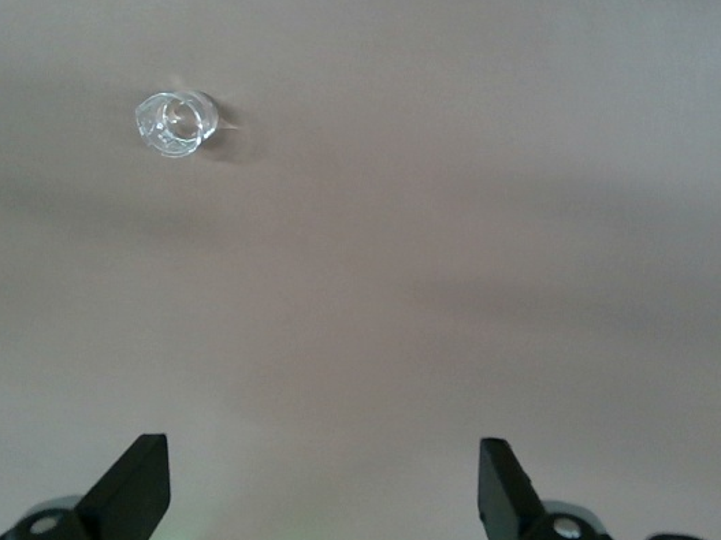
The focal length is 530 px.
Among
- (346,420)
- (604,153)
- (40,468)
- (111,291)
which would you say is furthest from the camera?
(40,468)

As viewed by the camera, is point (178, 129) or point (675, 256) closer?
point (178, 129)

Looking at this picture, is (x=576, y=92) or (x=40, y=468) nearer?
(x=576, y=92)

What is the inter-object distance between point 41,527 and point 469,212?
16.56 inches

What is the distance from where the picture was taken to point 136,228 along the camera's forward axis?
0.495 meters

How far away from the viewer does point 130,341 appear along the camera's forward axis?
0.544 meters

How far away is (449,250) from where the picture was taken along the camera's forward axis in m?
0.495

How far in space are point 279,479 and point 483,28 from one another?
1.680 ft

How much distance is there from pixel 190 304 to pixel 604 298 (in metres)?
0.403

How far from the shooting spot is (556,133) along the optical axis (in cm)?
44.9

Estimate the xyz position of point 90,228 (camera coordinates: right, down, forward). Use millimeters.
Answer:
(-254, -39, 496)

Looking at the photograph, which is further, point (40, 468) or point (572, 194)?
point (40, 468)

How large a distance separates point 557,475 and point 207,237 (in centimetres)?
46.1

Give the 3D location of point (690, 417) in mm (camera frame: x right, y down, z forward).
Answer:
(351, 157, 561)

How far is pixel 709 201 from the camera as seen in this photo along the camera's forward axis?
468 millimetres

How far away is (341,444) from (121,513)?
0.486 meters

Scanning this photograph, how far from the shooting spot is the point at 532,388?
552 mm

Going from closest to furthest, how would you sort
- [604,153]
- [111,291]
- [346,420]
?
[604,153] → [111,291] → [346,420]

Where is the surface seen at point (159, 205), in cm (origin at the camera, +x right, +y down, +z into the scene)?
(-18.5, -5.9, 48.5)

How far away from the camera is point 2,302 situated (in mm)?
531

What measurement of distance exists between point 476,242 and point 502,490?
1.258ft

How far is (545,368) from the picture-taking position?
54.2 centimetres

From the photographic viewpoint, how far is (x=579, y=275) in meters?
0.500
